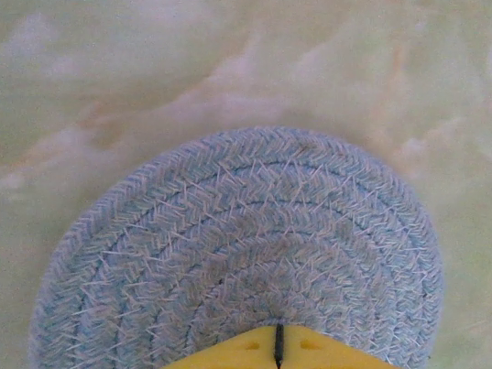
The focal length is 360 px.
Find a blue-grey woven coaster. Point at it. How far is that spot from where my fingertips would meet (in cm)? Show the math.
Where the fingertips would meet: pixel (279, 321), depth: about 9.5 cm
Blue-grey woven coaster: pixel (248, 228), depth: about 8.7 cm
Ahead = object depth - fingertip depth = 8.7 - 9.5 = -0.8 cm
Right of the fingertips: about -0.8 cm
Down from the fingertips: about -2.5 cm
Distance = sqrt(ahead^2 + right^2 + down^2) = sqrt((-0.8)^2 + (-0.8)^2 + (-2.5)^2) = 2.7 cm
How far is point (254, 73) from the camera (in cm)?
8.3
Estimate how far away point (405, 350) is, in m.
0.109
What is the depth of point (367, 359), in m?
0.071
